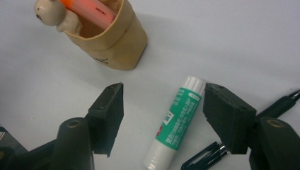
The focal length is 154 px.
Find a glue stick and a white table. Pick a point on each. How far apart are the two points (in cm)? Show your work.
Glue stick: pixel (175, 127), depth ≈ 14.1 cm
White table: pixel (229, 42), depth ≈ 17.6 cm
Gap in the image plane ≈ 11.1 cm
Depth gap = 17.6 - 14.1 = 3.5 cm
Distance = sqrt(gap in the image plane^2 + depth gap^2) = sqrt(11.1^2 + 3.5^2) = 11.6 cm
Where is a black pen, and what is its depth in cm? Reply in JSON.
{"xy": [205, 159], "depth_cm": 14.0}
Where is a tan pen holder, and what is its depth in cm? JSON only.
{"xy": [113, 42], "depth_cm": 14.9}
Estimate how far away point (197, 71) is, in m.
0.178
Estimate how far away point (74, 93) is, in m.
0.223
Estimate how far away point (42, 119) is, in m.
0.225
